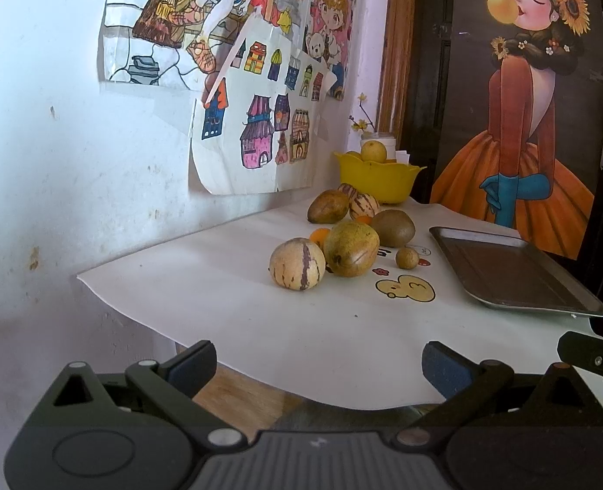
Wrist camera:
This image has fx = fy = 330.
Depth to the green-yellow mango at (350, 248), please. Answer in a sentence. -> Seen from the camera, the green-yellow mango at (350, 248) lies at a depth of 29.0 cm.
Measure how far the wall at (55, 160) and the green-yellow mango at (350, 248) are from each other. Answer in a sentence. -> Measured point to point, the wall at (55, 160) and the green-yellow mango at (350, 248) are 27.5 cm apart.
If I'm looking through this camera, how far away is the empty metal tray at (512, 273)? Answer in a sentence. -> The distance between the camera and the empty metal tray at (512, 273) comes out to 37.8 cm.
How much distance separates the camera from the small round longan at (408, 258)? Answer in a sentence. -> The estimated depth of the small round longan at (408, 258) from the camera is 34.9 cm.
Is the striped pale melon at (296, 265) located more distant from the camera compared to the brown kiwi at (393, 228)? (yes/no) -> No
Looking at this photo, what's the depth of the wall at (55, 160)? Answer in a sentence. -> Along the camera's viewing axis, the wall at (55, 160) is 20.3 cm out.
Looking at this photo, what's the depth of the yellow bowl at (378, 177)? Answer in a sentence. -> The camera sees the yellow bowl at (378, 177) at a depth of 66.4 cm.
